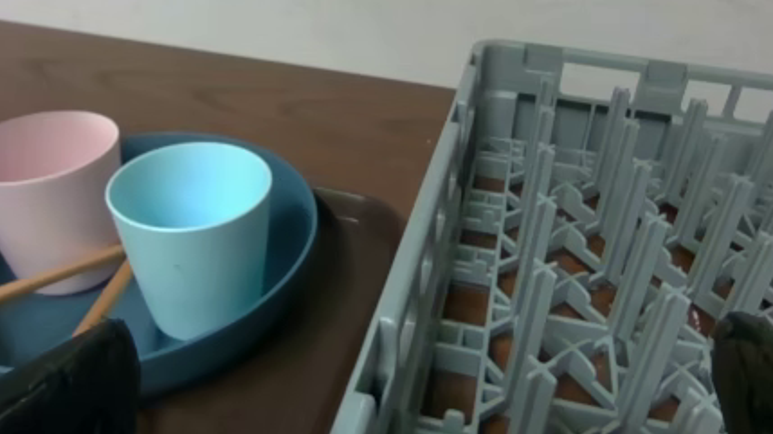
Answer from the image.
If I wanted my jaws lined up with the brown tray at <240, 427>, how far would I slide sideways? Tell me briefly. Maybe 80 mm left.
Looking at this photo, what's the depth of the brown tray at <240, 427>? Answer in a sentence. It's 267 mm away.
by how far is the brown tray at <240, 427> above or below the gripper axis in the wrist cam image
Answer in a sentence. The brown tray at <240, 427> is 154 mm down.
